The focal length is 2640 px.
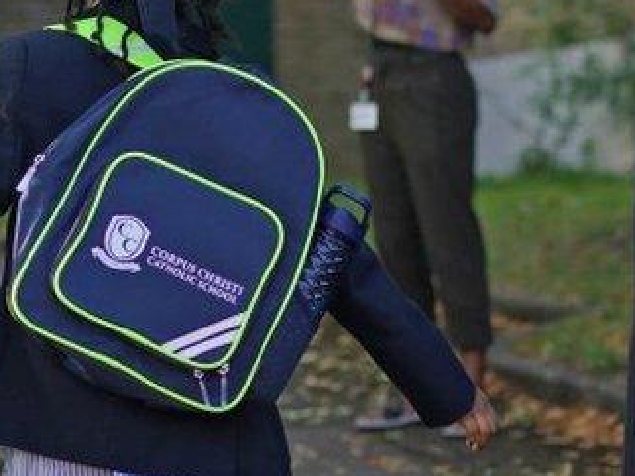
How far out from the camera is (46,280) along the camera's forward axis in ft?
12.4

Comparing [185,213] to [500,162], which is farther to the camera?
[500,162]

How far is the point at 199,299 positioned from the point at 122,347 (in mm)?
128

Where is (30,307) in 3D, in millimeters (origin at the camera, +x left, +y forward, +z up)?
(412, 3783, -100)

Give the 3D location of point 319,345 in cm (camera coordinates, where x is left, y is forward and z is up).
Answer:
(-1, 1244, -50)

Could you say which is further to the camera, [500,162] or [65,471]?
[500,162]

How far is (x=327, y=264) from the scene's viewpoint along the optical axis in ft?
12.8

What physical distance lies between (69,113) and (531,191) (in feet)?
50.8

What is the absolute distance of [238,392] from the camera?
380 centimetres

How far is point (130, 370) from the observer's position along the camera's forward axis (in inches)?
148

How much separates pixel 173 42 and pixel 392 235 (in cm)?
519

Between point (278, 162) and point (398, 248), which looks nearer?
point (278, 162)

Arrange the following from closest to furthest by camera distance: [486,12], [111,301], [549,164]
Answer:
[111,301], [486,12], [549,164]

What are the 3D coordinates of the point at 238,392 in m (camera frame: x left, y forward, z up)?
(0.11, 3.80, -0.22)

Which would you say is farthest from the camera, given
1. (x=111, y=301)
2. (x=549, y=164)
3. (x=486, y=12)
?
(x=549, y=164)

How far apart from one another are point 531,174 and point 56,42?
18.5 m

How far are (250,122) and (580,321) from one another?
7614 mm

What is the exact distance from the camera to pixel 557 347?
35.0 feet

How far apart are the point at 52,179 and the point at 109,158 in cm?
9

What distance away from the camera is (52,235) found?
149 inches

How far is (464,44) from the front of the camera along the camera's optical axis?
9.07 meters

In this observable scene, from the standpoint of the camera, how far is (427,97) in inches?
351

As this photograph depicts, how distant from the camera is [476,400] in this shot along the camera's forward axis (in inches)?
163
